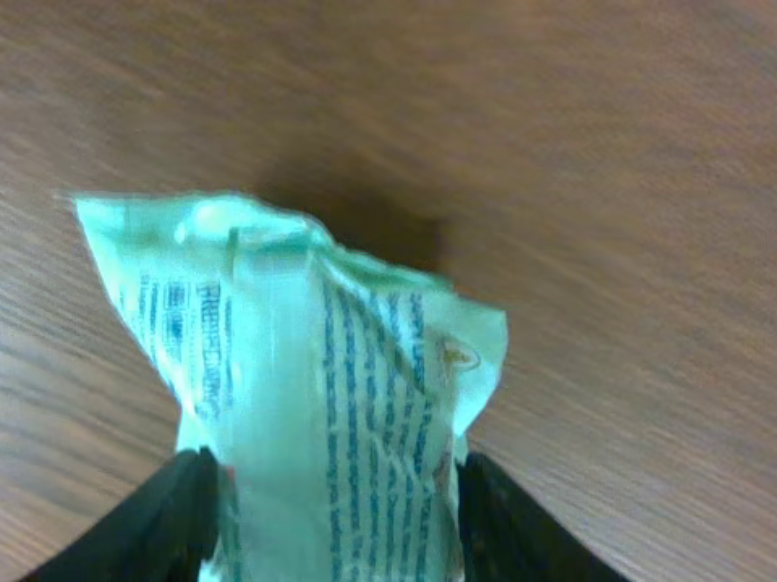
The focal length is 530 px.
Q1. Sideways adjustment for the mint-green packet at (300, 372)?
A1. left: 0.4 centimeters

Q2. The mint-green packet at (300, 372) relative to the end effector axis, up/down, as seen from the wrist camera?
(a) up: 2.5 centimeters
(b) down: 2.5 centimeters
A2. (a) up: 2.5 centimeters

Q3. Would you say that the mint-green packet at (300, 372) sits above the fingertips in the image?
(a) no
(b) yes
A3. (b) yes

